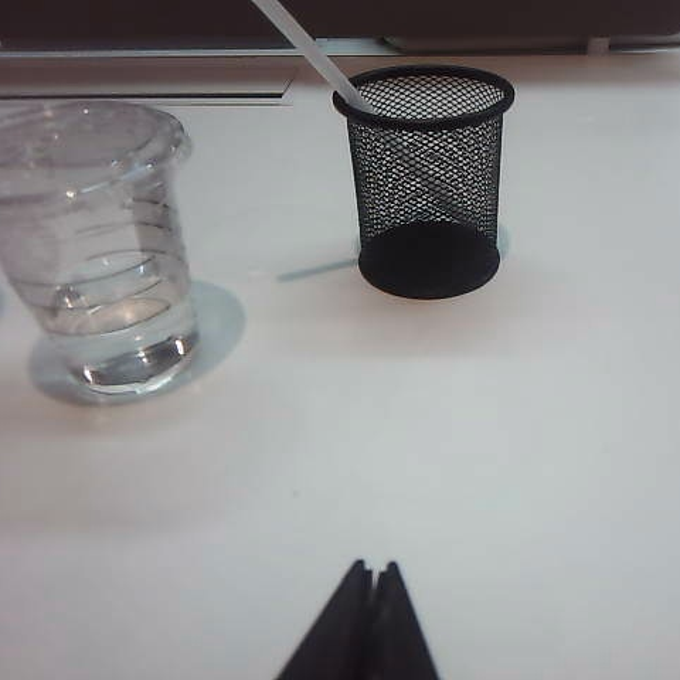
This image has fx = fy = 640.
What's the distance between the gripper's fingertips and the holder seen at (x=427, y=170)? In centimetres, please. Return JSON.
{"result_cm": 25.9}
